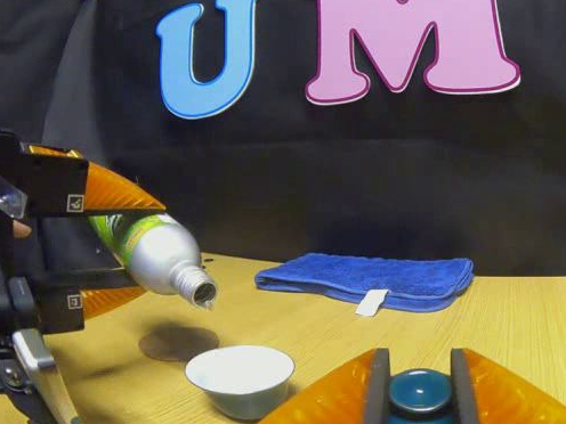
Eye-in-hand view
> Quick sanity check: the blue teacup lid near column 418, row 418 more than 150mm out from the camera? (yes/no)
No.
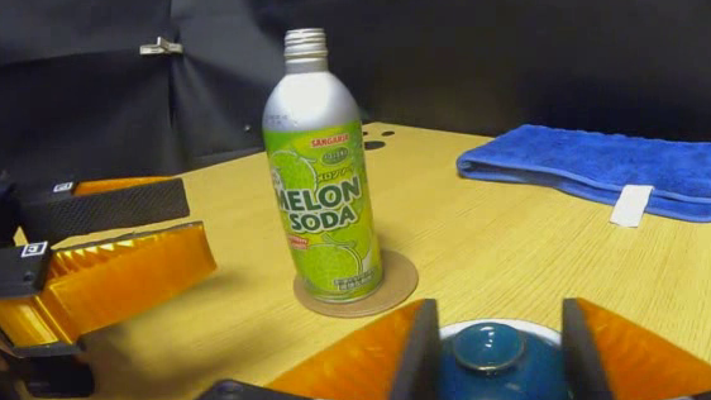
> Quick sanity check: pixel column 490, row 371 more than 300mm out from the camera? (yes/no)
No.
